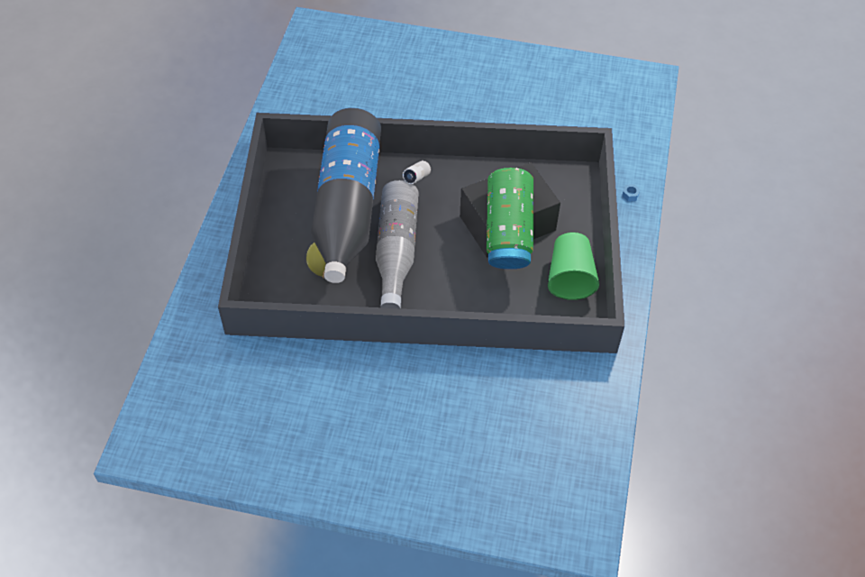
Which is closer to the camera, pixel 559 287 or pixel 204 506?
pixel 559 287

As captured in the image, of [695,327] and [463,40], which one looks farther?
[695,327]

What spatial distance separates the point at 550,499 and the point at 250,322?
515mm

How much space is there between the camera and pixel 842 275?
100.16 inches

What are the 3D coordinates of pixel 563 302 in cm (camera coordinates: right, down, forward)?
(20.6, 2.2, 171.2)

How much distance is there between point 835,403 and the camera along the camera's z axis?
7.691 feet

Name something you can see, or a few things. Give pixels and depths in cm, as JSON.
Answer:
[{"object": "cup", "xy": [572, 268], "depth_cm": 165.5}, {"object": "jar", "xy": [510, 218], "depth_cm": 165.2}]

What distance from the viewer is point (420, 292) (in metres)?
1.72

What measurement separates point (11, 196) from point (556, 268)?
156.9 cm

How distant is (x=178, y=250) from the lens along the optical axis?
2.56m

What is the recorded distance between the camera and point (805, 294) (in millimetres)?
2511

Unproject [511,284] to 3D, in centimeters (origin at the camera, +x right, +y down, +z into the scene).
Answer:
(12.5, -0.6, 173.1)

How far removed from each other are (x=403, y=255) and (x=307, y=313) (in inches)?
7.23

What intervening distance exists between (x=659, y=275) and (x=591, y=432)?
102.8 cm

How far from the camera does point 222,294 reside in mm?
1625

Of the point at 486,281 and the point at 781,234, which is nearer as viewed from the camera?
the point at 486,281

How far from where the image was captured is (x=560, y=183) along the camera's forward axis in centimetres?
185.5

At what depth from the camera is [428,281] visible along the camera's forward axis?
173.2 cm
